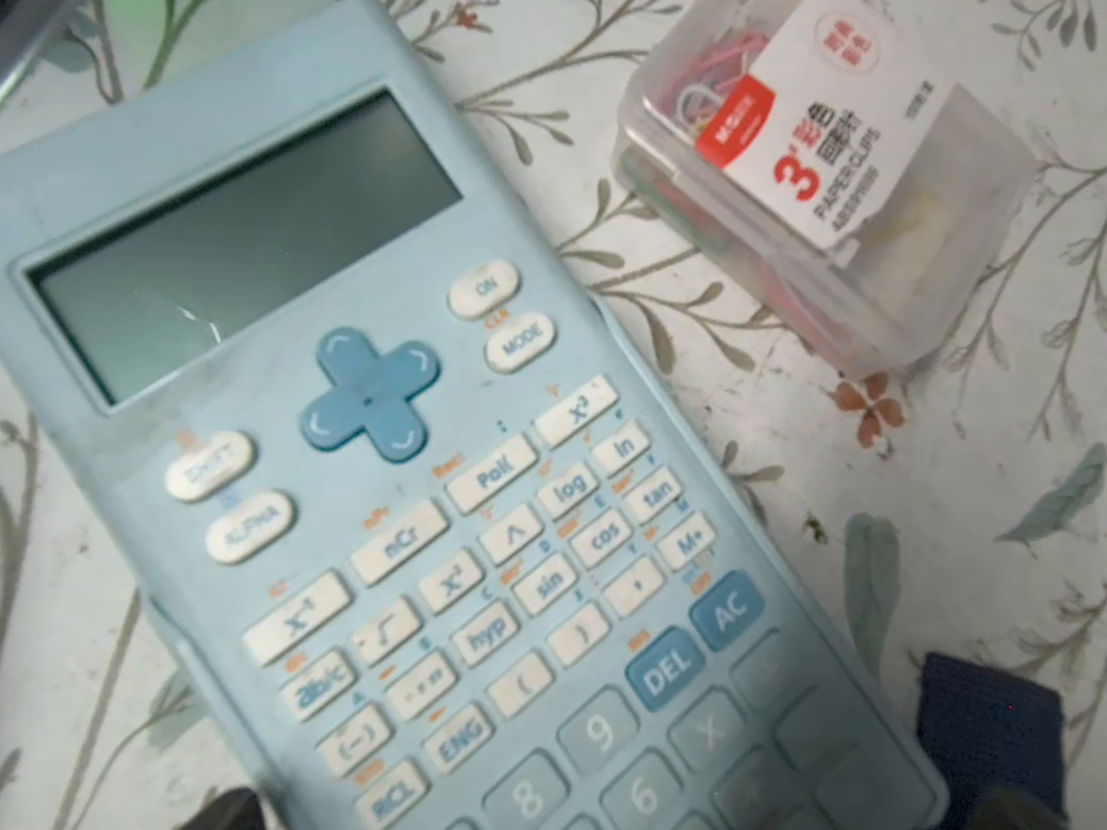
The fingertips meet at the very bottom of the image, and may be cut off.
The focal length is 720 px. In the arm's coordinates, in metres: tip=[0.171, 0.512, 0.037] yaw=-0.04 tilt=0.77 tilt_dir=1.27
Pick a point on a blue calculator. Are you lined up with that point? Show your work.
Blue calculator: pixel (418, 518)
Where the gripper would land if lowered straight down: (607, 815)
Gap right in the image ≈ -0.029 m
Gap up in the image ≈ 0.039 m
Image right, in the arm's axes = (cos(yaw), sin(yaw)) = (cos(-0.04), sin(-0.04)) = (0.999, -0.040)
Image up, in the arm's axes = (-sin(yaw), cos(yaw)) = (0.040, 0.999)
Move = gap right × image right + gap up × image up = -0.029 × (0.999, -0.040) + 0.039 × (0.040, 0.999) = (-0.027, 0.040) m
Target = tip + move = (0.171, 0.512) + (-0.027, 0.040) = (0.144, 0.552) m
Length of the move = √((-0.027)² + 0.040²) = 0.048 m
Lined up (within 0.02 m)? 0.048 ≥ 0.02, so no
